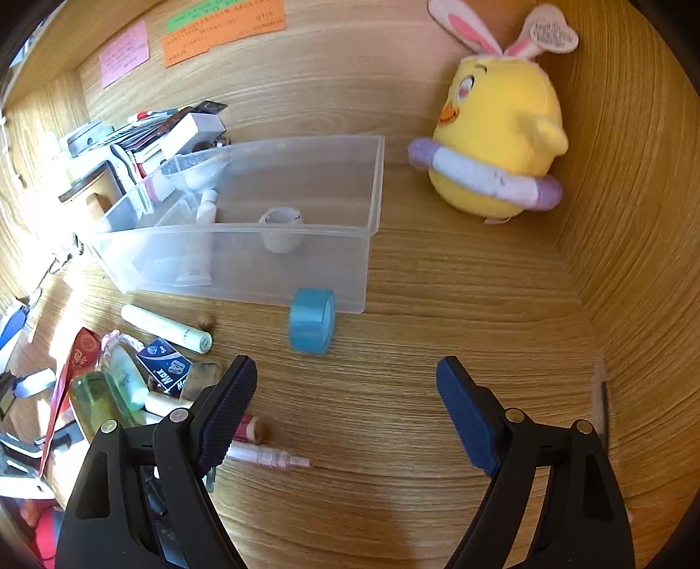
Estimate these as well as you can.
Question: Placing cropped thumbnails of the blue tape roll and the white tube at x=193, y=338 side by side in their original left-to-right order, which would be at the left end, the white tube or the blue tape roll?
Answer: the white tube

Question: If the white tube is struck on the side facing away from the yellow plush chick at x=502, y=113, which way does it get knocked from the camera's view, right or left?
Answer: right

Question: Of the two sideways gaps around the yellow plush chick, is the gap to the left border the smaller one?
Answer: no

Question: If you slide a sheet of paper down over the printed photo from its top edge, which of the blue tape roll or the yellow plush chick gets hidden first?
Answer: the yellow plush chick

